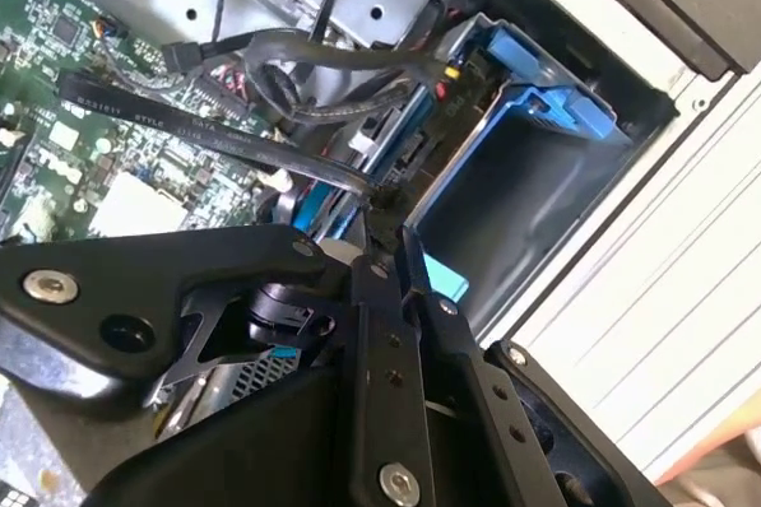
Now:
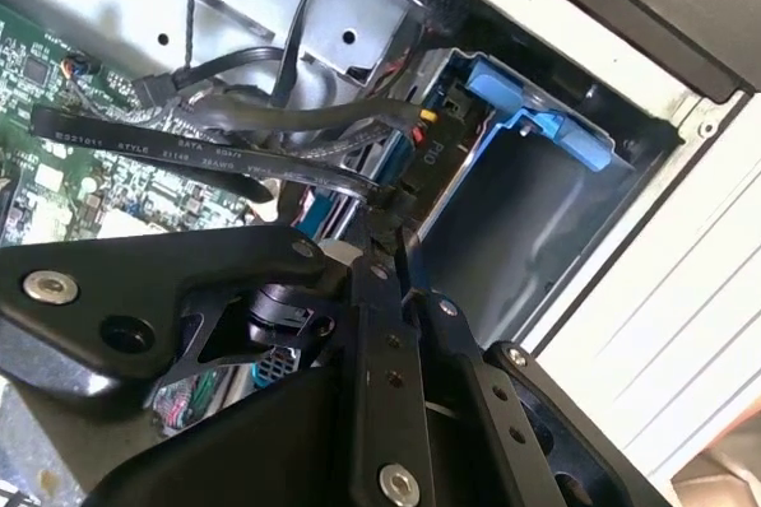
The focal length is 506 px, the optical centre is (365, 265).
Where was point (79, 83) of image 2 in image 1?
[107, 45]
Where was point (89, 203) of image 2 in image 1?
[101, 164]
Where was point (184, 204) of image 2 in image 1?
[193, 174]
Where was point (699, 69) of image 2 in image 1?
[696, 47]
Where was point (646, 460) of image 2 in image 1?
hidden
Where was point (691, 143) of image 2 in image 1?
[685, 115]
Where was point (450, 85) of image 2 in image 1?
[471, 53]
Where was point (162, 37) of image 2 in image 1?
[191, 12]
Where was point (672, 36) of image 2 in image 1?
[674, 14]
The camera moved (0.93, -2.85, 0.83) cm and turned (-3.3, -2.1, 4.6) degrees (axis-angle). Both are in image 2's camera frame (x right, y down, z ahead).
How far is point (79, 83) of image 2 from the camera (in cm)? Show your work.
Match in image 1: (107, 45)
Lens distortion: small
Corrected for the turn = (107, 45) rotated by (3.3, 2.1, -4.6) degrees = (106, 35)
Parallax in y = 35 - 83 = -48 px
Pixels from centre = 35 - 265 = -230 px
Depth = (focal length × move down - pixels from centre × move ahead) / parallax = (506 × (-2.85) - (-230) × 0.83) / (-48) = (-1442.1 - (-190.9)) / (-48) = -1251.2 / (-48) = 26.1 cm
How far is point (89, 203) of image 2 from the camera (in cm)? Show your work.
Match in image 1: (101, 164)
Lens distortion: small
Corrected for the turn = (101, 164) rotated by (3.3, 2.1, -4.6) degrees = (113, 156)
Parallax in y = 156 - 203 = -47 px
Pixels from centre = 156 - 265 = -109 px
Depth = (focal length × move down - pixels from centre × move ahead) / parallax = (506 × (-2.85) - (-109) × 0.83) / (-47) = (-1442.1 - (-90.47)) / (-47) = -1351.63 / (-47) = 28.8 cm
